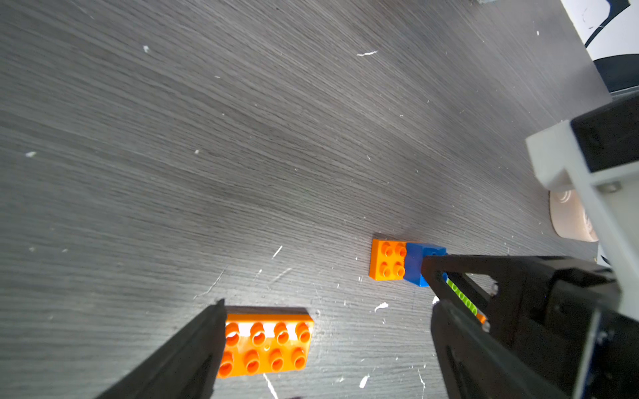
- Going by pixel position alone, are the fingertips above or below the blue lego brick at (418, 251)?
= below
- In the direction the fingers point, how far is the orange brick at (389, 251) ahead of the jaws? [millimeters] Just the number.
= 90
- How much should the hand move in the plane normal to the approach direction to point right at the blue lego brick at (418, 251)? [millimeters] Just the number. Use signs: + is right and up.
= +81, -40
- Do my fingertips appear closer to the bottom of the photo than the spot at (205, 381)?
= no
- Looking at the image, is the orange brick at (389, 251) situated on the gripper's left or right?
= right
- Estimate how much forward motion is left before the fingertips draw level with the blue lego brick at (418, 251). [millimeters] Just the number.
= 87
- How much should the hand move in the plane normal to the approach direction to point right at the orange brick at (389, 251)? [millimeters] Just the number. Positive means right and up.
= +57, -42
